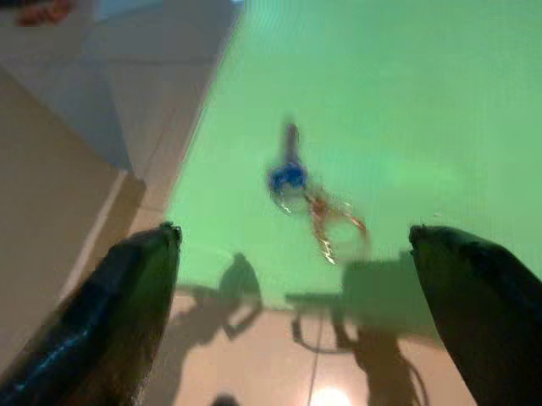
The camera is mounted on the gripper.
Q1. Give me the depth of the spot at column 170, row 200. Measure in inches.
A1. The estimated depth of the spot at column 170, row 200 from the camera is 7.3 inches.

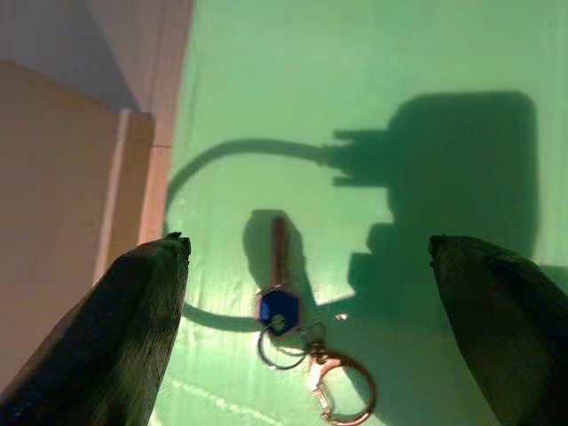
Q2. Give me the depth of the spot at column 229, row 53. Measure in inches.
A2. The estimated depth of the spot at column 229, row 53 from the camera is 6.2 inches.

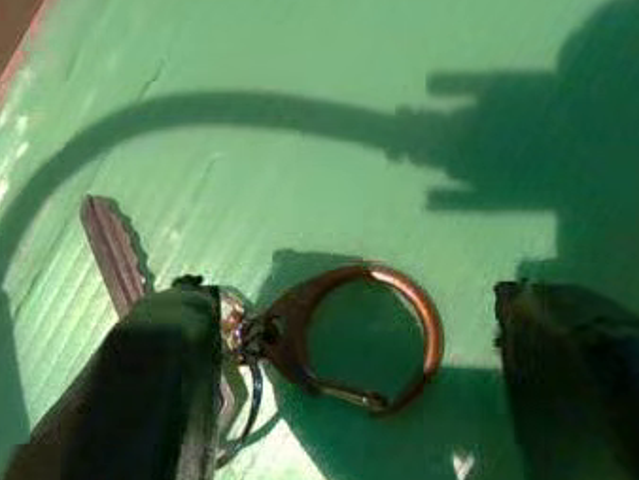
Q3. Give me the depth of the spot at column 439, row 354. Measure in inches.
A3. The estimated depth of the spot at column 439, row 354 from the camera is 4.6 inches.

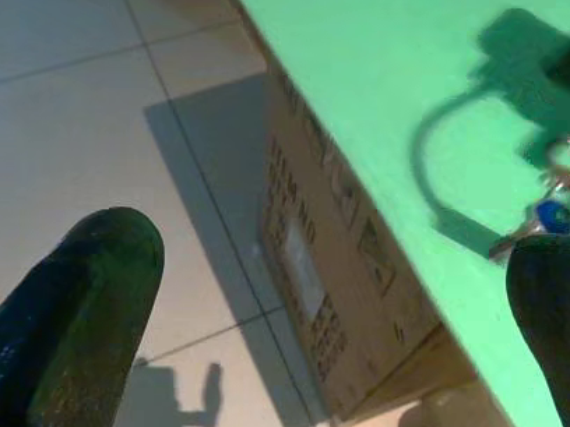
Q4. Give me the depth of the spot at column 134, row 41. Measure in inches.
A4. The estimated depth of the spot at column 134, row 41 from the camera is 38.7 inches.

